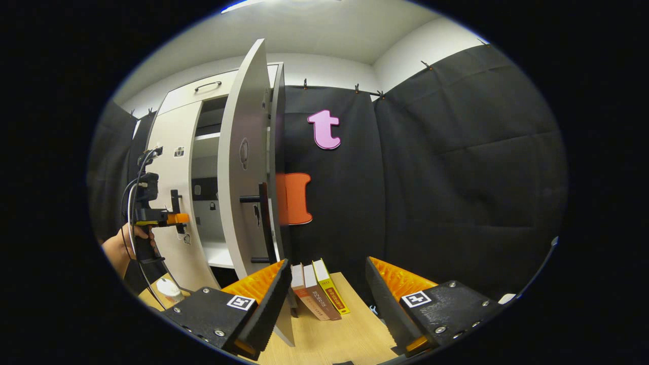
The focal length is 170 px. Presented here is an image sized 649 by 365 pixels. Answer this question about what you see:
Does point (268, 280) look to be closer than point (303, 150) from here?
Yes

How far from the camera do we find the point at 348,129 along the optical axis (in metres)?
0.908

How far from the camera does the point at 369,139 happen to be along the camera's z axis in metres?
0.926

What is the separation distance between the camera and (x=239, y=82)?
0.516 feet

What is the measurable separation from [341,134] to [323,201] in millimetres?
446

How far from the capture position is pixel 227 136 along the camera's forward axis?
157mm

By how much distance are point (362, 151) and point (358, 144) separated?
0.182 ft

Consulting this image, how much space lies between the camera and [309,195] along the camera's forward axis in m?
0.840

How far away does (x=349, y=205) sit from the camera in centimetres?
89.1

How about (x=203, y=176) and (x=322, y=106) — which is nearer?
(x=203, y=176)

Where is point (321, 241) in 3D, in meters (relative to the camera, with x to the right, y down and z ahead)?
(-0.024, 0.339, 0.843)

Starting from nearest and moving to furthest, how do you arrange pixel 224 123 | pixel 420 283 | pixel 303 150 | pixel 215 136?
pixel 420 283 < pixel 224 123 < pixel 215 136 < pixel 303 150

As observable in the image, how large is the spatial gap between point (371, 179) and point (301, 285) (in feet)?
2.392

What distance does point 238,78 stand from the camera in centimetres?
15.6

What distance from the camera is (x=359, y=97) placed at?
927mm

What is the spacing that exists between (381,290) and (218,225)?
2.598ft

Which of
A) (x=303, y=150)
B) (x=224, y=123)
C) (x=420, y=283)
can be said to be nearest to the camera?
(x=420, y=283)

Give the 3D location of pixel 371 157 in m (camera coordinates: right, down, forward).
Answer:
(0.273, -0.196, 0.925)

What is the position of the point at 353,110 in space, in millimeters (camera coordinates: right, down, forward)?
(176, -551, 923)

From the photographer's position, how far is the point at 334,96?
35.50 inches

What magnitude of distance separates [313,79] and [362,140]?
81.2cm

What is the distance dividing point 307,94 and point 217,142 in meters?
0.686
